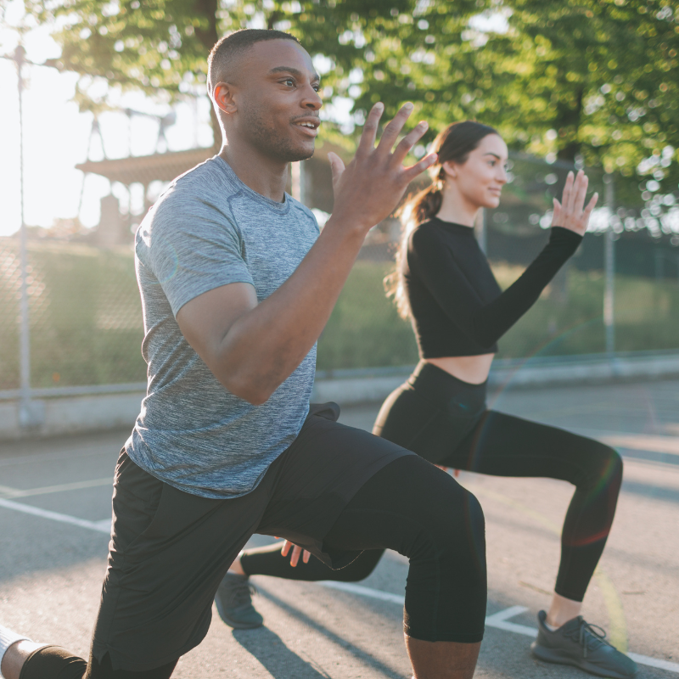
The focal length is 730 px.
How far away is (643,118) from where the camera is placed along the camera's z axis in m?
15.9

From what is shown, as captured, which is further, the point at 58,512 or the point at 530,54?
the point at 530,54

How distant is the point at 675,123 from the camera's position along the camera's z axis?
15.5 meters

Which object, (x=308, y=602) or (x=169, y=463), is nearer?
(x=169, y=463)

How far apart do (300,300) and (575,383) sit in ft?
41.8

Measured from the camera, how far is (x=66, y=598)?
3363mm

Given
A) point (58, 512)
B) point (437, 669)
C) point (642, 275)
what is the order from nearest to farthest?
point (437, 669) < point (58, 512) < point (642, 275)

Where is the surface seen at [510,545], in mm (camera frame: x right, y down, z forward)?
(999, 1202, 4254)

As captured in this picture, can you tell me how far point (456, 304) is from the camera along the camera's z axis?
2.76 metres

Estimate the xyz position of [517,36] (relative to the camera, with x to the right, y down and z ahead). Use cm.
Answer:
(315, -538, 1292)

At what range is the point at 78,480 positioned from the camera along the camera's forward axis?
5953 millimetres

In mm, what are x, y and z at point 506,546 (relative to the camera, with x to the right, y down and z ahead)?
(970, 1202, 4234)

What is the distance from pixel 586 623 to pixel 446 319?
1286 millimetres

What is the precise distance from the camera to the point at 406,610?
6.25ft

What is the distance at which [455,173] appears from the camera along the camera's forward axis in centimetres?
317

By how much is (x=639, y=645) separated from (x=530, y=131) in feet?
54.8

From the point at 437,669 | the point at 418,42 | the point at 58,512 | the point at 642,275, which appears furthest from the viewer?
the point at 642,275

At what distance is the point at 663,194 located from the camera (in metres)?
15.8

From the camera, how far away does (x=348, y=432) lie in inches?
83.0

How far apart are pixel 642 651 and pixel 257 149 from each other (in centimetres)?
238

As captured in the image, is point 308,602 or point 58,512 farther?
point 58,512

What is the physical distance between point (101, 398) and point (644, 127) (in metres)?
13.9

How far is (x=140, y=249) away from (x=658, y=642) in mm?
2530
